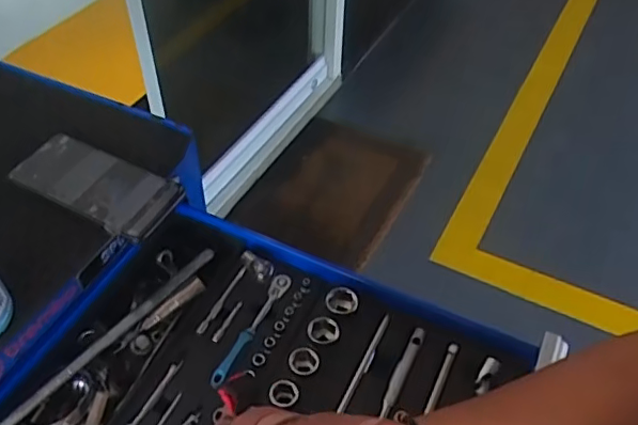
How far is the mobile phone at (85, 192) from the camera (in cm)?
56.6
